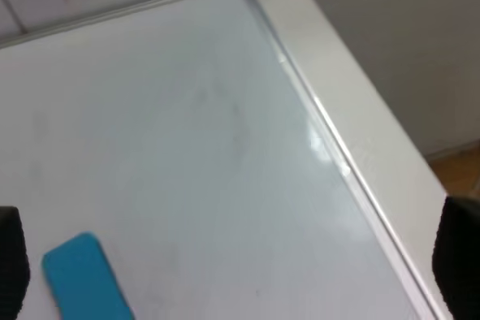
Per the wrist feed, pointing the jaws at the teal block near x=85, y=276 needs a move down.
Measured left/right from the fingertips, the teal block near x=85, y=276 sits 11 centimetres left.
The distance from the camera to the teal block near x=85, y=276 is 42 centimetres.
